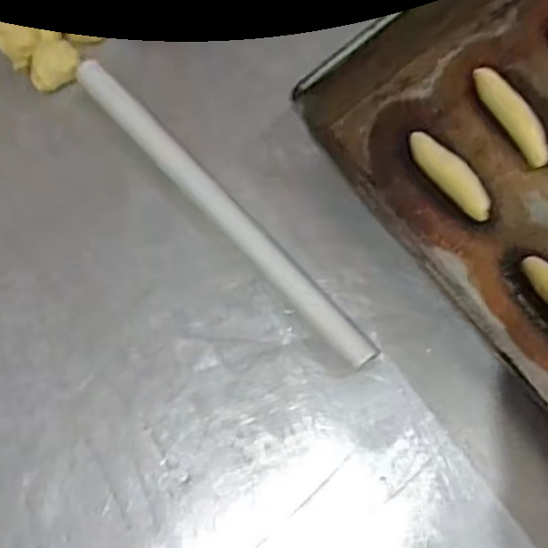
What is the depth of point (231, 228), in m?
0.43
